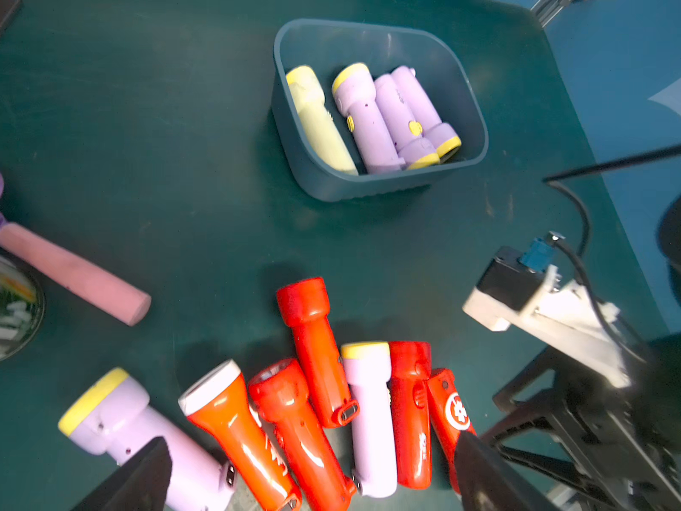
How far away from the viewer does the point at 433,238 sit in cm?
37.5

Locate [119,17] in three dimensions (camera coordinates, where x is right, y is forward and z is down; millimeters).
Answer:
(-218, 272, -219)

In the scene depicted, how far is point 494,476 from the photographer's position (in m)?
0.076

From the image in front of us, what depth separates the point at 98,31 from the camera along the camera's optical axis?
0.259m

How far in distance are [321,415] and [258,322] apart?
9.3 centimetres

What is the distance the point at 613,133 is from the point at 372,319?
60.8cm

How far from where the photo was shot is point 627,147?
58.1 centimetres

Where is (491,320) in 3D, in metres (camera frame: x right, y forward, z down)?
(0.105, 0.212, 0.043)

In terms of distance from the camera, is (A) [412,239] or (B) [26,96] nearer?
(B) [26,96]

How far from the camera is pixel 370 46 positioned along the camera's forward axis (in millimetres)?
344

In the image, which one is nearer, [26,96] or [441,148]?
[26,96]

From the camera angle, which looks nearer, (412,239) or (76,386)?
(76,386)

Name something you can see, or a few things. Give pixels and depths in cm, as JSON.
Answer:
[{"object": "slate-blue rounded plastic tub", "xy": [375, 185], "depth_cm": 29.4}]

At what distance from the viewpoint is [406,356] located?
0.273 metres

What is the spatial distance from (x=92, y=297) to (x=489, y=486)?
244 mm

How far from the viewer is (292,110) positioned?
24.8 cm

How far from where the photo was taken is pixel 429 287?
35.3 centimetres

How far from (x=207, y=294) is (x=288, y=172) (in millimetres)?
148
